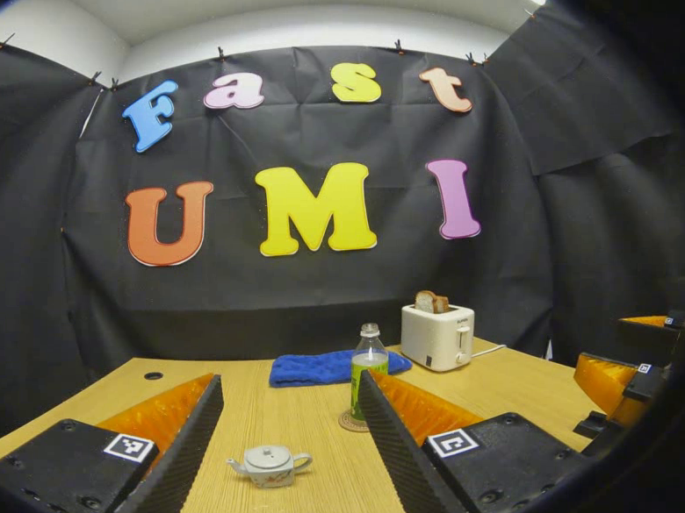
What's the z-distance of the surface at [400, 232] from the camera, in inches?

Somewhere near 32 in.

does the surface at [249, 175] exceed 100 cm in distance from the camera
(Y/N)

N

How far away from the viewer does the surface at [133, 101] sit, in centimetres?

72 cm or so.

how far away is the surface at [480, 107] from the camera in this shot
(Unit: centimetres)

87 cm, roughly.

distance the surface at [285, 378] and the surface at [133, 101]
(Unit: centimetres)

About 124 cm.

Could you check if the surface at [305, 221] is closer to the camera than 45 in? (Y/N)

Y

